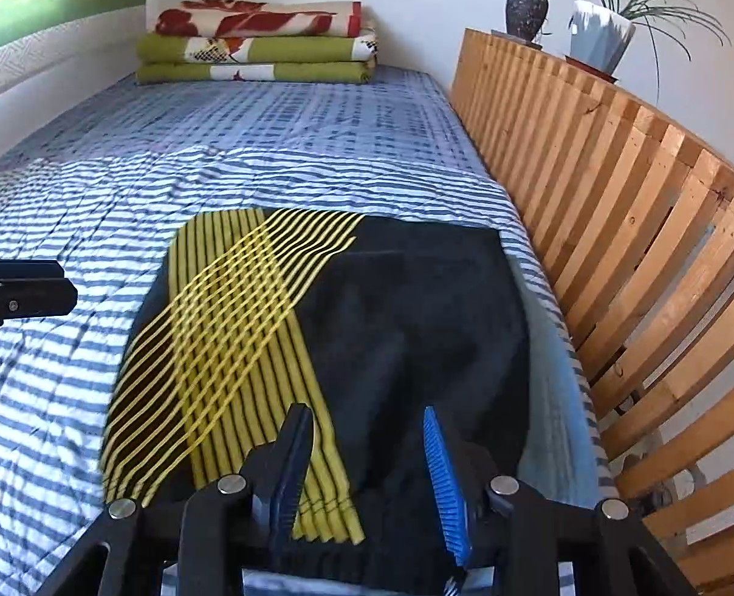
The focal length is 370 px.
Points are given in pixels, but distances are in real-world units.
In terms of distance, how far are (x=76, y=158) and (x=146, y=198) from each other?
14.23 inches

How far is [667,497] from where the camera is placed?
21.7 centimetres

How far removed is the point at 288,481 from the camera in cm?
8.0

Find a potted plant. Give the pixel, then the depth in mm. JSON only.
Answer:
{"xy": [603, 42], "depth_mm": 644}

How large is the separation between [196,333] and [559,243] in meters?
0.449

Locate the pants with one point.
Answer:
(414,321)

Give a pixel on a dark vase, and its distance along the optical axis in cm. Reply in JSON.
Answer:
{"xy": [527, 11], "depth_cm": 100.2}

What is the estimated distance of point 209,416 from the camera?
6.57 inches

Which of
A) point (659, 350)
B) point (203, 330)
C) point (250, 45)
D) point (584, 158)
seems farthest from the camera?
point (250, 45)

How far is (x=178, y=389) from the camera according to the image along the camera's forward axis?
174 millimetres

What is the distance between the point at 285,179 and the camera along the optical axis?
0.557 m

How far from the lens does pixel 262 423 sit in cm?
16.7

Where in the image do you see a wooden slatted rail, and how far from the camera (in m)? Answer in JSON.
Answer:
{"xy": [669, 273], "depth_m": 0.253}

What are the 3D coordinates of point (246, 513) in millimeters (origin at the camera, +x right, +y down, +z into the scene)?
(-26, 46, 69)

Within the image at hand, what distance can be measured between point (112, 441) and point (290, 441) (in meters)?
0.126

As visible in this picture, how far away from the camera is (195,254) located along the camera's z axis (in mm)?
240

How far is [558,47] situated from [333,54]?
3.625 ft

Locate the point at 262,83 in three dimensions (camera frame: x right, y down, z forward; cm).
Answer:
(-34.2, -71.1, 107.4)

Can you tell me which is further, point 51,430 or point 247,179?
point 247,179

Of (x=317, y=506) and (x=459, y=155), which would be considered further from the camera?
(x=459, y=155)

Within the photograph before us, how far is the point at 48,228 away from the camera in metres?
0.421
